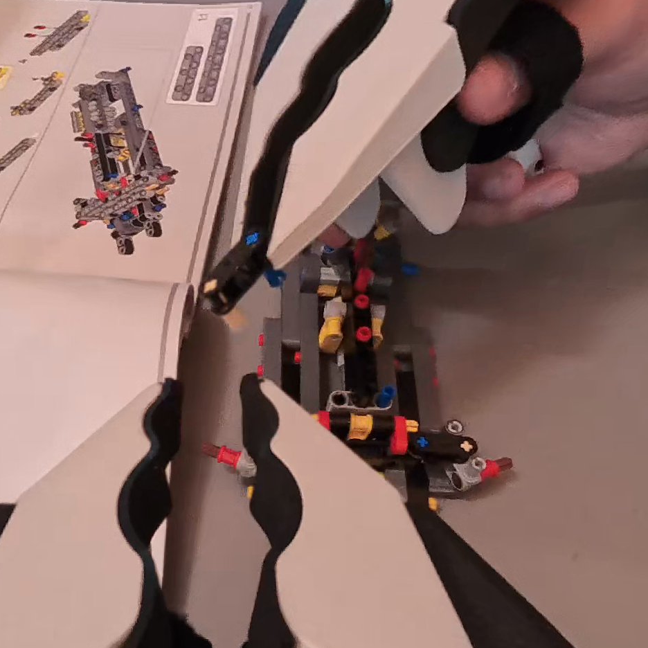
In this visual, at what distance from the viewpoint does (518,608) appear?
0.076m

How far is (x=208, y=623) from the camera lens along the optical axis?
17.6cm

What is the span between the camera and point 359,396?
0.683ft

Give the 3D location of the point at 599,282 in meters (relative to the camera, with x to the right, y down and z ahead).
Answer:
(0.124, -0.014, 0.301)

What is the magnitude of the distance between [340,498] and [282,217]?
0.257ft

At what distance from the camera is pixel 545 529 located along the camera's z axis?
0.714 ft

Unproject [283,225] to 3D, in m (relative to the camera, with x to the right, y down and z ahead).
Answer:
(-0.012, -0.023, 0.148)

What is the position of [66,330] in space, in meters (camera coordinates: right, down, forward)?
(-0.108, 0.002, 0.222)

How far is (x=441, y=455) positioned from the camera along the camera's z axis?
8.22 inches

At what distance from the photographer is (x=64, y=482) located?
9.0cm

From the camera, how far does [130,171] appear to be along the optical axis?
0.315m

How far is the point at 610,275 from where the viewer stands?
30.5cm

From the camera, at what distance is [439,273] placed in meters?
0.295
